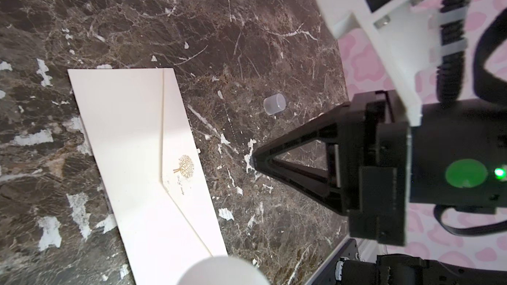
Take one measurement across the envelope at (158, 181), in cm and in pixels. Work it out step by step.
Real size ~ 10.5 cm
Edge pixels: (108, 197), (202, 169)
Size in the image = sqrt((202 - 108)**2 + (197 - 169)**2) = 98 px
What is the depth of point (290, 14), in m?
0.48
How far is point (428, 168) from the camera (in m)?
0.13
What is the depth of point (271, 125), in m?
0.39
